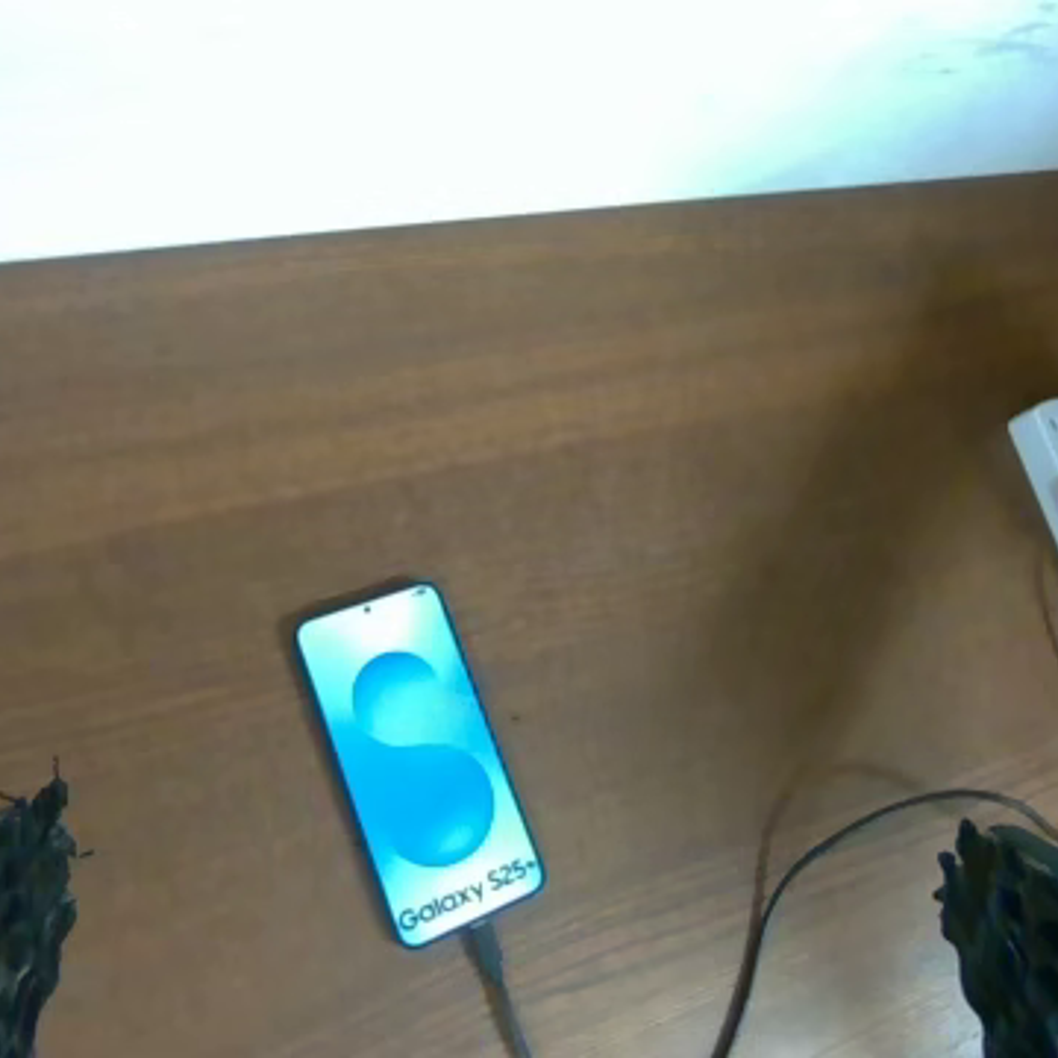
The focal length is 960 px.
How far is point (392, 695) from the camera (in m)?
0.455
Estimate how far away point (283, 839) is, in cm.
42.9
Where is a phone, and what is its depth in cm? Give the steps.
Location: (456, 868)
Opposite edges: (365, 601), (475, 918)
Size in the image = sqrt((475 - 365)^2 + (918 - 601)^2) = 336 px
Real size: about 15.6 cm
Depth = focal length * real size / size in the image = 960 * 15.6 / 336 = 44.6 cm
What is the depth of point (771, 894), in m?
0.494
